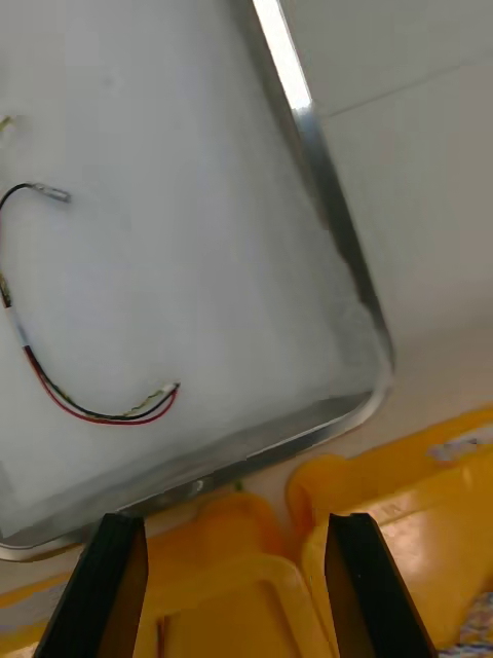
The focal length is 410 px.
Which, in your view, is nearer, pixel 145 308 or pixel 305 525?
pixel 145 308

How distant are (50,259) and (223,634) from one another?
10.68 inches

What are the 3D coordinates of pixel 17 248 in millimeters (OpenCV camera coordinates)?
(-119, -43, 218)

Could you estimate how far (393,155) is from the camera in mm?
234

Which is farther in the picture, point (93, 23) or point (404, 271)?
point (404, 271)

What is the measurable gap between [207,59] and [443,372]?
0.762ft

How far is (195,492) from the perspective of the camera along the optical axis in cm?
22.2

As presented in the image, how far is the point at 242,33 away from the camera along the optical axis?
0.211m

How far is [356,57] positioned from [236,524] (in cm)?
27.4

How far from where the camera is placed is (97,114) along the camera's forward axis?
8.29 inches

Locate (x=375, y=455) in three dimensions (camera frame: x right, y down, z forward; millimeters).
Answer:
(88, 81, 259)

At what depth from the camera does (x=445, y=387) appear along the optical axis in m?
0.264

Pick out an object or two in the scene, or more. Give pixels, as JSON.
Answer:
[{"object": "cable", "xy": [71, 400]}]

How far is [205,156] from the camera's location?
220mm

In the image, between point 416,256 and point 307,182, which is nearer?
point 307,182

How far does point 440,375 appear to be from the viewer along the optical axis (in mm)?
262

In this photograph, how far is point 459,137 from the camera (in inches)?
9.31

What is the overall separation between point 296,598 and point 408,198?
0.228 meters
